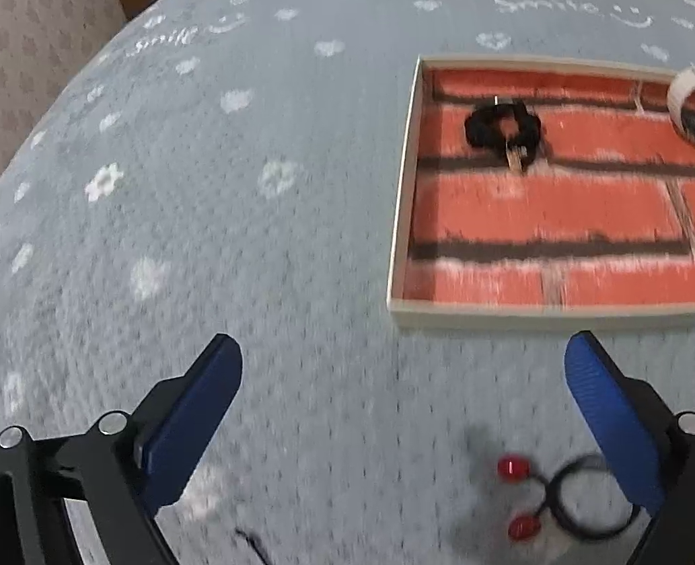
**How far away does point (96, 224) sit from the point where this was shot? Roughly is fine. Reply in plain English.**
334 mm.

**I'd like the distance from the camera to point (634, 36). Roughly is fine. Reply in plain English.**
347 mm.

**whether point (321, 48) is farther from the viewer than point (254, 229)**
yes

**Tell me if point (99, 283) is beyond 120 mm from the camera.**
yes

**what depth is point (438, 442) at
Roughly is fine. Reply in plain English.**
I'd estimate 202 mm.

**Check whether the distance from the camera to point (399, 79) is below 620 mm.**
yes

**how far point (321, 48) from point (438, 442)
Roughly is fine. Reply in plain English.**
Roughly 423 mm in a straight line.

